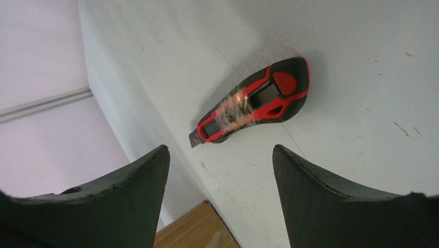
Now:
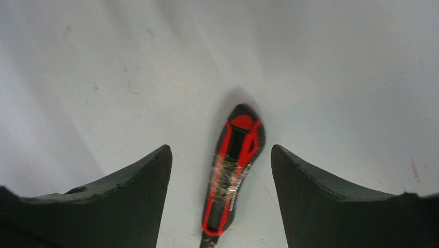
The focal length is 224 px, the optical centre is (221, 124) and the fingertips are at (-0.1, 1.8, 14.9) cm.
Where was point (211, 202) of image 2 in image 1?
[213, 118]
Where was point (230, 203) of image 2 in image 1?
[225, 132]
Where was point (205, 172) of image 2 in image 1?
[220, 90]
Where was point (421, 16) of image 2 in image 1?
out of view
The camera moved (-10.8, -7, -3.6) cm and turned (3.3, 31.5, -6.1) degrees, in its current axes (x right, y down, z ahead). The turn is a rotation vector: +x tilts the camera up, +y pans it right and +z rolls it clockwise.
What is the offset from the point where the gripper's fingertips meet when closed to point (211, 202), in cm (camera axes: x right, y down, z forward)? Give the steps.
Match in image 1: (213, 118)
Lens distortion: small
With the camera's turn undone = (213, 118) rotated by (-3.3, -31.5, 6.1) degrees = (73, 123)
Parallax in x = 73 - 211 = -138 px
Pixels from centre = 73 - 221 = -148 px
Depth = (focal length * move right - pixels from centre * move ahead) / parallax = (224 * (-10.8) - (-148) * (-3.6)) / (-138) = (-2419.2 - 532.8) / (-138) = -2952 / (-138) = 21.4 cm
Right of the camera = (x - centre x) * depth / focal length = (211 - 221) * 21.4 / 224 = -1.0 cm
Down from the camera = (y - centre y) * depth / focal length = (202 - 124) * 21.4 / 224 = 7.5 cm
From the fingertips = (right, down, depth) - fingertips = (-1.0, 7.5, 21.4) - (-0.1, 1.8, 14.9) = (-0.9, 5.7, 6.5) cm
Between the fingers? no
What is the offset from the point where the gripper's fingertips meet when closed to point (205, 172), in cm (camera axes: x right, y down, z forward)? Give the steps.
Match in image 1: (220, 90)
Lens distortion: small
With the camera's turn undone = (220, 90) rotated by (-3.3, -31.5, 6.1) degrees = (87, 91)
Parallax in x = 87 - 205 = -118 px
Pixels from centre = 87 - 221 = -134 px
Depth = (focal length * move right - pixels from centre * move ahead) / parallax = (224 * (-10.8) - (-134) * (-3.6)) / (-118) = (-2419.2 - 482.4) / (-118) = -2901.6 / (-118) = 24.6 cm
Right of the camera = (x - centre x) * depth / focal length = (205 - 221) * 24.6 / 224 = -1.8 cm
Down from the camera = (y - centre y) * depth / focal length = (172 - 124) * 24.6 / 224 = 5.3 cm
From the fingertips = (right, down, depth) - fingertips = (-1.8, 5.3, 24.6) - (-0.1, 1.8, 14.9) = (-1.7, 3.5, 9.7) cm
Between the fingers? no
